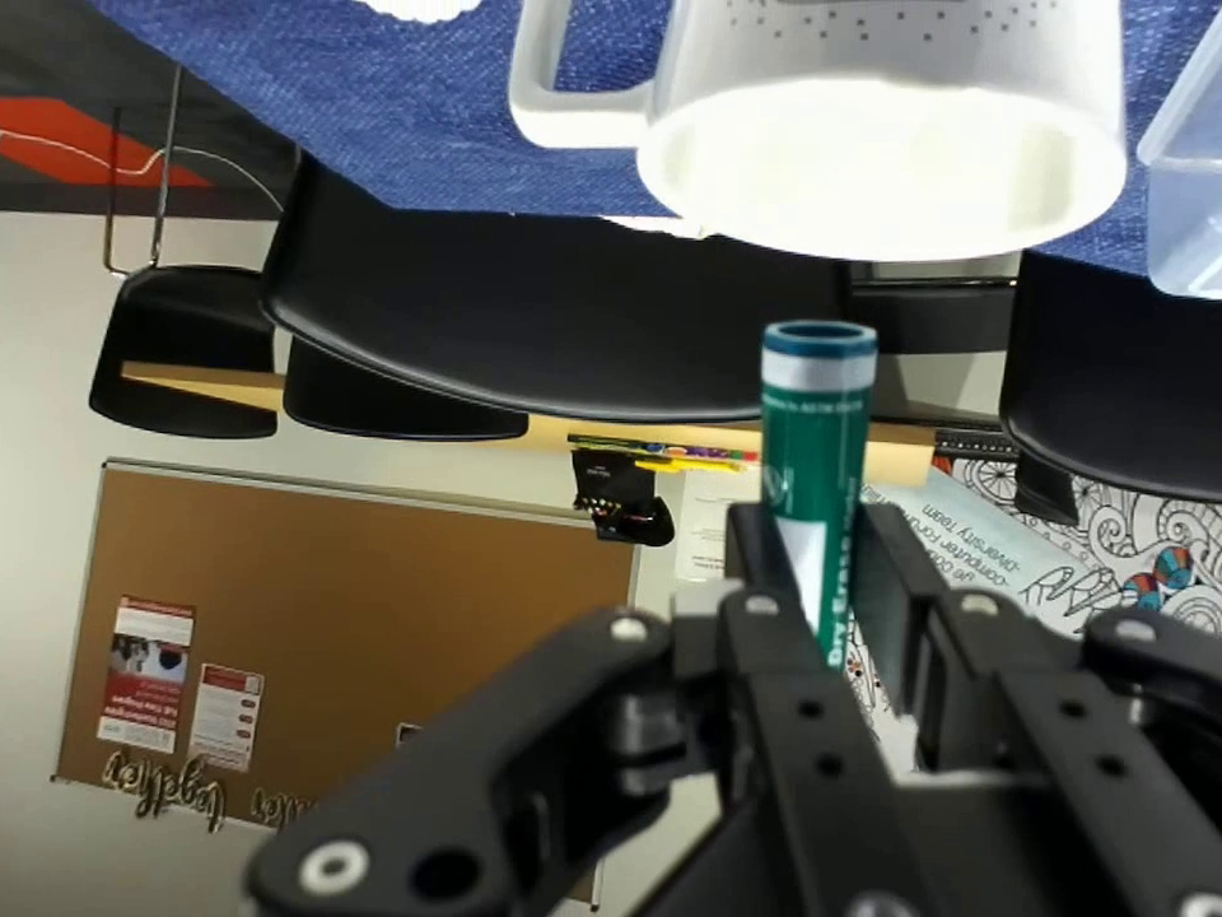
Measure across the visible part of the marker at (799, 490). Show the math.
Actual size ≈ 1.6 cm
Endpoints: (762, 487), (859, 496)
Size in the image = √((859 − 762)² + (496 − 487)²) = 97 px
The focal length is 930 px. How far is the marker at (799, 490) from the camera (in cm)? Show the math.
Distance from the camera = focal length × actual size ÷ size in the image = 930 × 1.6 ÷ 97 = 15.3 cm
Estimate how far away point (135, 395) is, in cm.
217.2
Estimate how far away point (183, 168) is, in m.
2.590
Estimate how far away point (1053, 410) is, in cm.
83.8
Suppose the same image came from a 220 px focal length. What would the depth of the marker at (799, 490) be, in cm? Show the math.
Distance from the camera = focal length × actual size ÷ size in the image = 220 × 1.6 ÷ 97 = 3.6 cm
